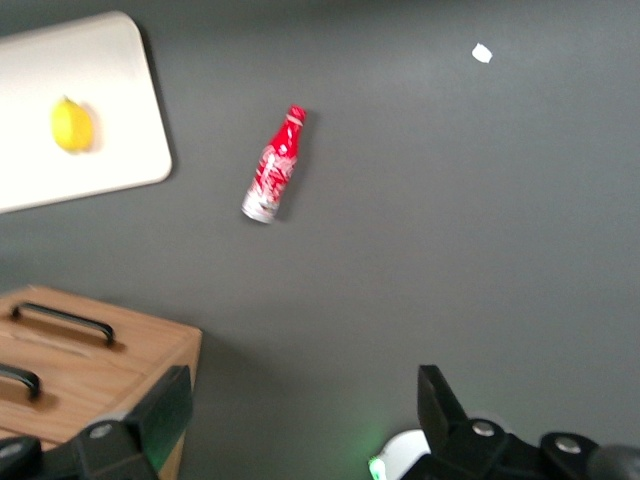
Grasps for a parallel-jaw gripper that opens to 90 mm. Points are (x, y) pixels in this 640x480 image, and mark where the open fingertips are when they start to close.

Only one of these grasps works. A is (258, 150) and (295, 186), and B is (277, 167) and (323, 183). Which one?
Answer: A

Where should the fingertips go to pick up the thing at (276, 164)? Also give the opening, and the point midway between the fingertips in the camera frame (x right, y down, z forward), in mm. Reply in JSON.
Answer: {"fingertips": [[259, 155], [299, 172]], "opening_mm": 70, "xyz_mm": [-74, -124, 625]}

